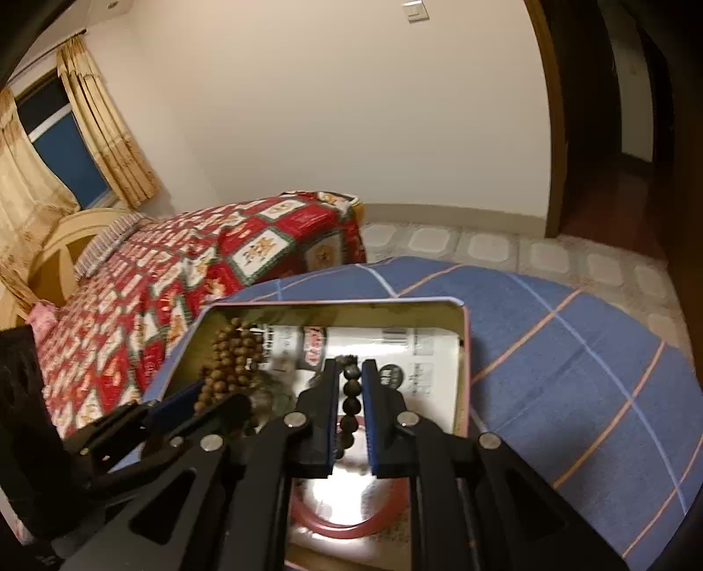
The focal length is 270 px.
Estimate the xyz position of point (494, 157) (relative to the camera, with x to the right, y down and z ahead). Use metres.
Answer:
(0.632, -0.595, 0.885)

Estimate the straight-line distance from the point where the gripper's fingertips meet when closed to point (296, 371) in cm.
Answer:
7.7

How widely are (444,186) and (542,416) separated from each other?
1.229 m

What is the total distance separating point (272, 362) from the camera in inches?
8.08

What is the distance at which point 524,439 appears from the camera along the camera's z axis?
0.112 m

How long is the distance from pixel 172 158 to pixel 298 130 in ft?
4.129

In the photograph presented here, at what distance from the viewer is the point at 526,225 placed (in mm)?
1018

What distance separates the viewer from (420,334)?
17.4 cm

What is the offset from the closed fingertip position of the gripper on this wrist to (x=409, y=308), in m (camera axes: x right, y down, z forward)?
(0.038, -0.031, 0.027)

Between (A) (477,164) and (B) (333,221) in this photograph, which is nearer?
(B) (333,221)

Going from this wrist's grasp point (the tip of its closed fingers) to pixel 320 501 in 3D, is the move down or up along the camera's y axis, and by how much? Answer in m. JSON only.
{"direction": "down", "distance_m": 0.083}

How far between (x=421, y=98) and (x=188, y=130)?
70.03 inches

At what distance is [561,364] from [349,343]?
0.150m

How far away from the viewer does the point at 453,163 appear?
1.009 metres

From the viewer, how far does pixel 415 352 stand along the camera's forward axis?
0.172m

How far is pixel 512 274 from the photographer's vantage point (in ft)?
0.619

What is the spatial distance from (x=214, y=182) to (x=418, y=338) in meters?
2.339

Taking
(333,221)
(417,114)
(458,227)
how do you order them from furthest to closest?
(458,227) > (417,114) > (333,221)

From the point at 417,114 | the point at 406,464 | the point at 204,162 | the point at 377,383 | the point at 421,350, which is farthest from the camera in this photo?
the point at 204,162

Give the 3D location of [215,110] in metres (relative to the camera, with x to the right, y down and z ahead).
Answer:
(-0.854, -1.267, 1.325)

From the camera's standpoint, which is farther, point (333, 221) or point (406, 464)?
point (333, 221)

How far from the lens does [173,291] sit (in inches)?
14.31

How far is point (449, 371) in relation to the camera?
155mm

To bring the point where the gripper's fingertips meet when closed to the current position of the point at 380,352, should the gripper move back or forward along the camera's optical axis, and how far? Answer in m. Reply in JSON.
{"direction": "forward", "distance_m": 0.051}

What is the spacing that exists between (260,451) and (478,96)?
1184 mm

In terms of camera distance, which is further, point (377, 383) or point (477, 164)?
point (477, 164)

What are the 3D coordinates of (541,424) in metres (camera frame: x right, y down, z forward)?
(0.115, 0.073, 0.112)
